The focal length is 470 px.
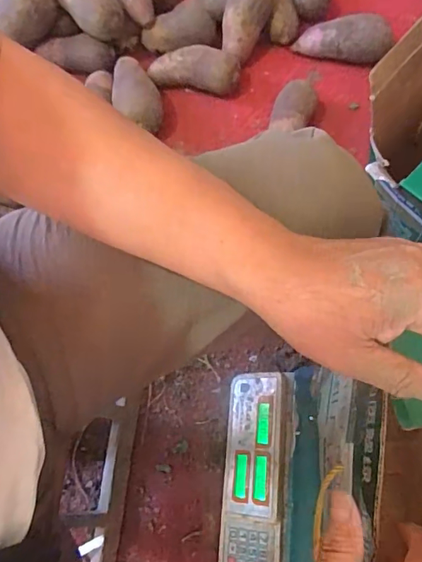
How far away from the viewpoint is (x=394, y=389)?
0.219m

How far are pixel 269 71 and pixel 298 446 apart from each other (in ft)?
2.209

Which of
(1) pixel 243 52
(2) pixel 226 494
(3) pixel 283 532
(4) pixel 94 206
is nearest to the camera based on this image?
(4) pixel 94 206

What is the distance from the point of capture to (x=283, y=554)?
0.558 metres

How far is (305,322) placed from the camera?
22.3 centimetres

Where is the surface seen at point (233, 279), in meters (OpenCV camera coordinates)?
(0.012, 0.000, 0.239)

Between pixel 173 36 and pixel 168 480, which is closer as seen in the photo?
pixel 168 480

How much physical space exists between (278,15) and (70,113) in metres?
0.717

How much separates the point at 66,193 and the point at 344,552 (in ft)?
0.775

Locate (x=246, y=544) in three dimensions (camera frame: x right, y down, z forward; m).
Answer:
(0.048, 0.342, 0.591)

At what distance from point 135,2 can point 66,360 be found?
71.2 centimetres

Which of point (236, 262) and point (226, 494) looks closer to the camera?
point (236, 262)

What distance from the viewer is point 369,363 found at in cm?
21.8

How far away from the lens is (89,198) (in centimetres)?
27.0

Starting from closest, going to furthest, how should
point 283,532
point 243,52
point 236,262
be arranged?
1. point 236,262
2. point 283,532
3. point 243,52

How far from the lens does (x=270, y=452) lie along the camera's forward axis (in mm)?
603

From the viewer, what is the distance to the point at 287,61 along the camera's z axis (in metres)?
0.879

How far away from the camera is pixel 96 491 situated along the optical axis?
67.4 centimetres

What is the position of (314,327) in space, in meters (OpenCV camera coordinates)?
(0.050, 0.023, 0.221)

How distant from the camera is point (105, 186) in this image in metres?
0.265

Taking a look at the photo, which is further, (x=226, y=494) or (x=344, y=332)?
(x=226, y=494)

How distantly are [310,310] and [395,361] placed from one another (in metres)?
0.050

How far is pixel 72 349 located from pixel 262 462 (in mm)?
351
